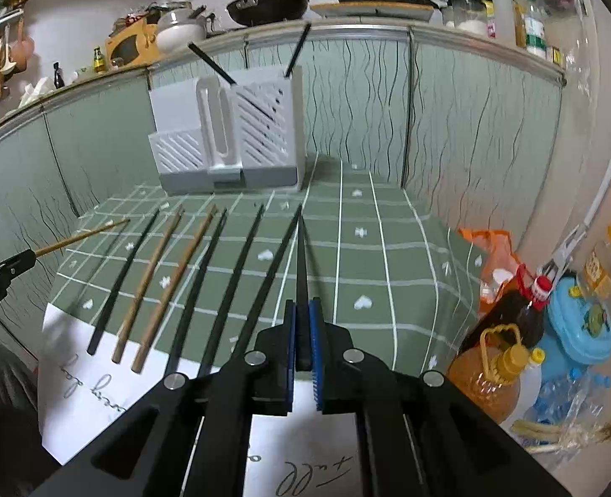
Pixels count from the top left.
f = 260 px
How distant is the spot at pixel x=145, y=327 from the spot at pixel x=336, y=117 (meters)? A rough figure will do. My estimate is 0.64 meters.
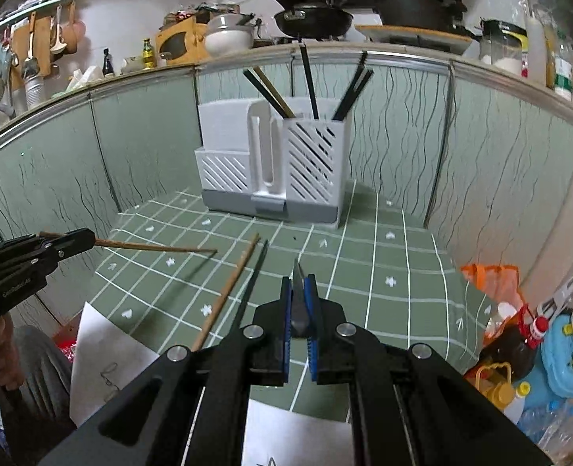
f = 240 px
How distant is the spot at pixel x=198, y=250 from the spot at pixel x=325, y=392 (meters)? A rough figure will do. My estimate is 0.25 meters.
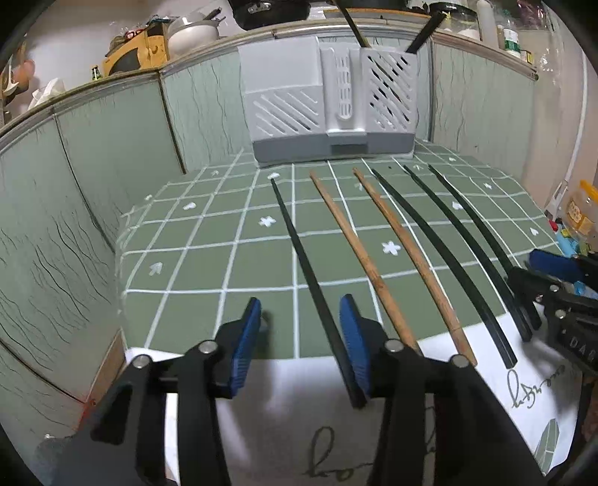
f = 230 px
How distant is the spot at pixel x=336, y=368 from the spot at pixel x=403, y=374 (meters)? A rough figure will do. My estimate is 0.05 meters.
